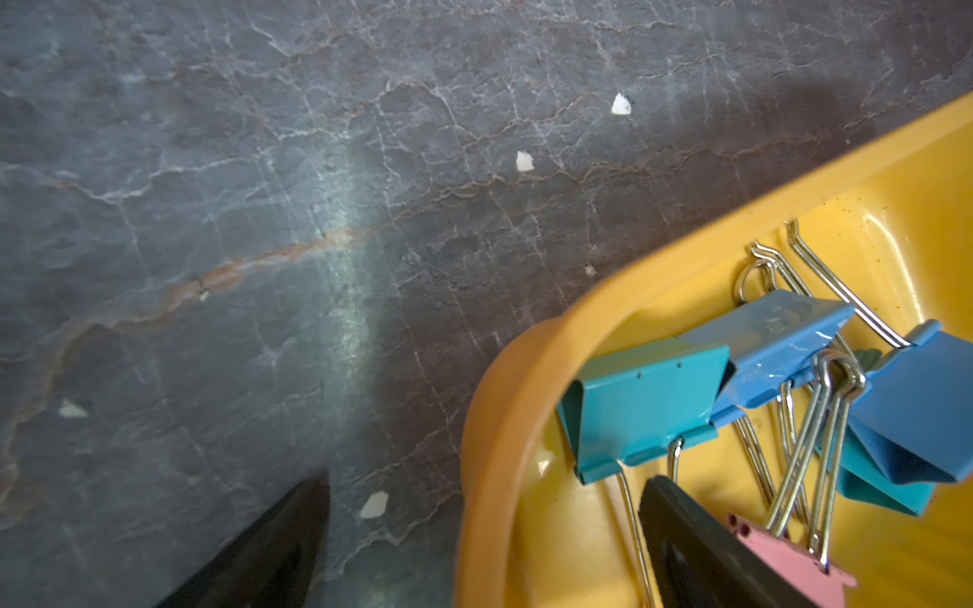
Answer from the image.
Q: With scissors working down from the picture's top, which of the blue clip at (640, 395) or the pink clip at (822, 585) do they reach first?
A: The blue clip
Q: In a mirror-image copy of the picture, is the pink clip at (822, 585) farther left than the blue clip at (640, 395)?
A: Yes
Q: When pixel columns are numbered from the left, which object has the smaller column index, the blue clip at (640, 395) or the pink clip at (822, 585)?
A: The blue clip
